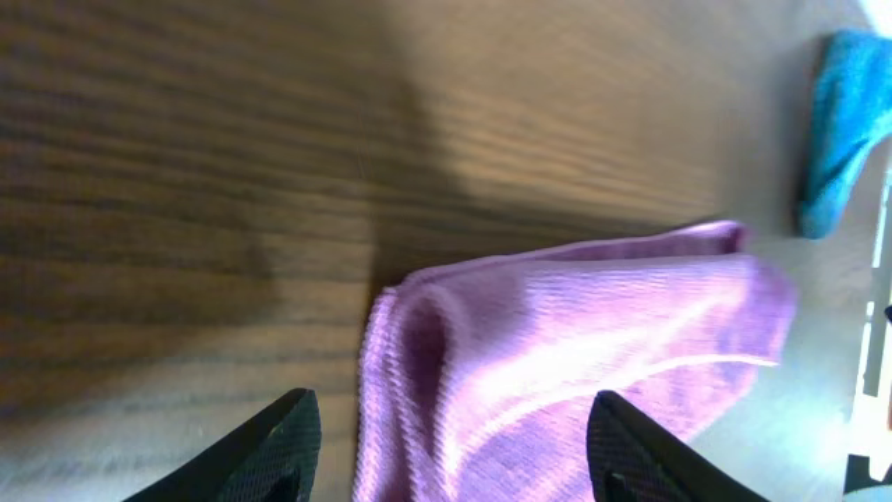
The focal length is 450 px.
Question: In the approach direction, what's the distance between the fingertips and the soft lilac cloth near (648, 318), in inches? Number only.
Answer: 4.2

Question: From the jaws, how far left or right is the soft lilac cloth near (648, 318), in inches? Number only. Count left as positive.
Answer: -3.7

